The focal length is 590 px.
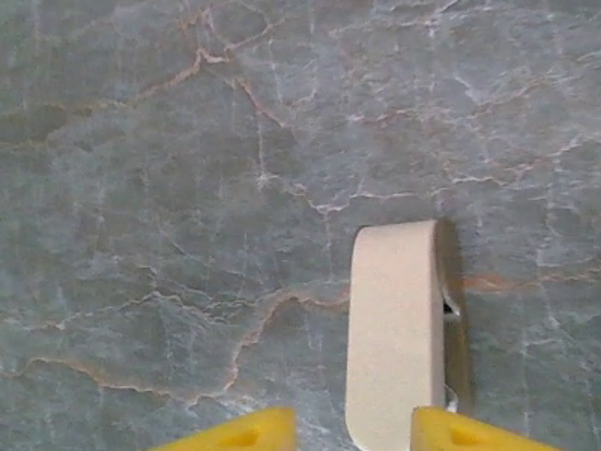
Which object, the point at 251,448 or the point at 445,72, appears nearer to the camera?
the point at 251,448

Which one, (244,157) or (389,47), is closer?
(389,47)

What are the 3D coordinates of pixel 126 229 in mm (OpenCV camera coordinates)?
(-67, 1, 235)

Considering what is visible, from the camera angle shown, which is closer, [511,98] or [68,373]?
[511,98]

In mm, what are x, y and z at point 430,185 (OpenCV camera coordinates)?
(41, -13, 184)

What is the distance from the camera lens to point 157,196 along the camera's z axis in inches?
9.01

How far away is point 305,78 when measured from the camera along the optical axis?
203mm

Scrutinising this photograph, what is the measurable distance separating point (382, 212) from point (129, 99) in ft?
0.370

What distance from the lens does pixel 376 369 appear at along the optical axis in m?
0.144

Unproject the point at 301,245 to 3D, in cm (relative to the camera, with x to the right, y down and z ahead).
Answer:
(0.1, 0.7, 20.2)

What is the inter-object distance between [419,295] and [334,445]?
7.5 cm

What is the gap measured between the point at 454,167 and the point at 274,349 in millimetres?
88

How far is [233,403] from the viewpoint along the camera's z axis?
0.699 feet

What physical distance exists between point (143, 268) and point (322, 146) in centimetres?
8.6

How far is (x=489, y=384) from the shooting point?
0.574ft

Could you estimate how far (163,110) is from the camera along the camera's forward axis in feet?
0.749

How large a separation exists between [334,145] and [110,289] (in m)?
0.108

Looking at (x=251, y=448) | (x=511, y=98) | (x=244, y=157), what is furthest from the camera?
(x=244, y=157)

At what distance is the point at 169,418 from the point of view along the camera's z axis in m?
0.225

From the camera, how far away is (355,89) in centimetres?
19.5

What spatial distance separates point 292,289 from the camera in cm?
20.4

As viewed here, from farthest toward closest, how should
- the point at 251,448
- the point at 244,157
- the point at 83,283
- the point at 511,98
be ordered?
the point at 83,283, the point at 244,157, the point at 511,98, the point at 251,448

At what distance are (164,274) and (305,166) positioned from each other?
0.229 feet
